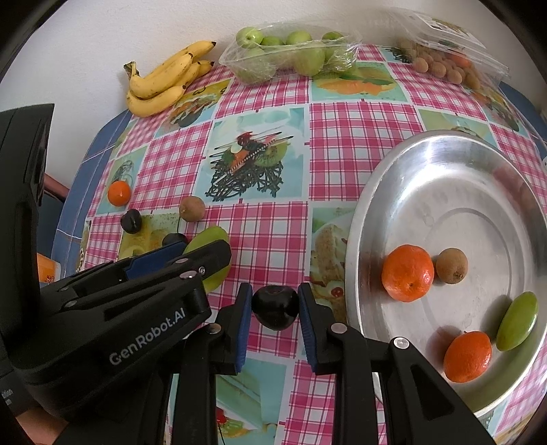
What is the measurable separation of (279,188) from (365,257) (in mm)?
98

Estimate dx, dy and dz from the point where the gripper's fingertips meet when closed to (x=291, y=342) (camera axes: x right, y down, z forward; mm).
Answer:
(13, 45, 15)

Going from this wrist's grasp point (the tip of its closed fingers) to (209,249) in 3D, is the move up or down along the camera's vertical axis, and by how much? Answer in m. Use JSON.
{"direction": "up", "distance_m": 0.028}

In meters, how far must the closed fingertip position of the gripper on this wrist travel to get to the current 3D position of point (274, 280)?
0.03

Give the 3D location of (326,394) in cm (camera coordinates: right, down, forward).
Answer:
(4.1, 12.2, 12.2)

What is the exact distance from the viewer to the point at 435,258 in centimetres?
12.8

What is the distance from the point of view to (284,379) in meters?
0.14

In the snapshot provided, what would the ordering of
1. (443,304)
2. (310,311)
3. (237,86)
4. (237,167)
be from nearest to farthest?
1. (310,311)
2. (443,304)
3. (237,167)
4. (237,86)

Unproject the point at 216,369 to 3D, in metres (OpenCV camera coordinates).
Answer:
(-0.020, 0.048, 0.063)

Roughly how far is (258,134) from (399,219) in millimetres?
167

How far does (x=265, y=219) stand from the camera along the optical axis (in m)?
0.18

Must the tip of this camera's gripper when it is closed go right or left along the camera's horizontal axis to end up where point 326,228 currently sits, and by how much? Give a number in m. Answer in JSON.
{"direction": "right", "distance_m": 0.042}

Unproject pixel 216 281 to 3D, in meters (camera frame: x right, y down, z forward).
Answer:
(-0.045, 0.037, 0.162)

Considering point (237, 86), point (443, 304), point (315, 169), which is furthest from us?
point (237, 86)

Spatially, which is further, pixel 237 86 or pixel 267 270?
pixel 237 86

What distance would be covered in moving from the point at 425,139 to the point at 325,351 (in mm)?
167

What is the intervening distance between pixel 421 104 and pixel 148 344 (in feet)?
1.00

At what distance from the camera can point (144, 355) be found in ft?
0.16

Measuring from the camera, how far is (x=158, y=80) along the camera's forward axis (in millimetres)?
261

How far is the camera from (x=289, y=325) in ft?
0.39

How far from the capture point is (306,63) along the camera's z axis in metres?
0.20

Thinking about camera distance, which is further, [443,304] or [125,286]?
[443,304]

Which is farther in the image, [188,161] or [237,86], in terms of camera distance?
[237,86]

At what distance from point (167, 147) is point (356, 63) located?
312mm

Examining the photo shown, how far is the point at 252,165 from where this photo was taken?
0.20 m

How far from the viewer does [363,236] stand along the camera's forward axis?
122 mm

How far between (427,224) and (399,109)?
0.14 metres
